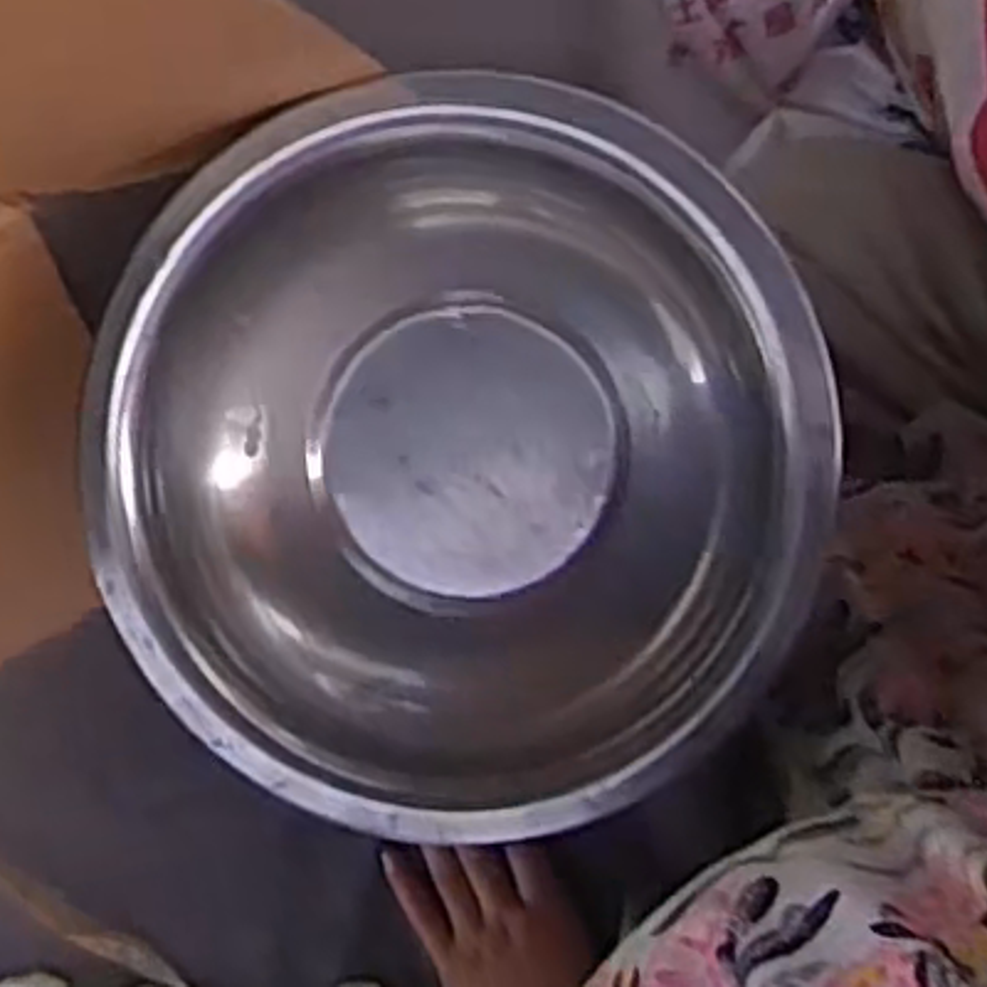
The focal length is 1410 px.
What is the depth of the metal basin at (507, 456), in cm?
57.6
